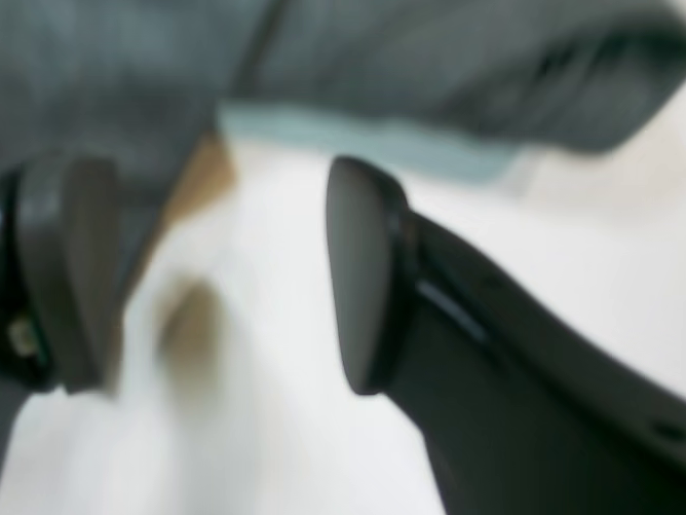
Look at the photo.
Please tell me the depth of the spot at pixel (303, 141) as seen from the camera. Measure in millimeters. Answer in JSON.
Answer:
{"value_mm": 154}
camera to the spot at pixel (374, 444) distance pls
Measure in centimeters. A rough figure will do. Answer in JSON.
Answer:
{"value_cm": 16}
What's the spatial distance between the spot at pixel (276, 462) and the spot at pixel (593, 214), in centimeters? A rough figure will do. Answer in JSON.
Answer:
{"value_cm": 11}
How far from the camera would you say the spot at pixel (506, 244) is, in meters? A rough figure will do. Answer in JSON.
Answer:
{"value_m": 0.17}
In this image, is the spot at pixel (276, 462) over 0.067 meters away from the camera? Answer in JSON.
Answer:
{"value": true}
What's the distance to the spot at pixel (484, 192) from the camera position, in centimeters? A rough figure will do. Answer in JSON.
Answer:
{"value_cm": 17}
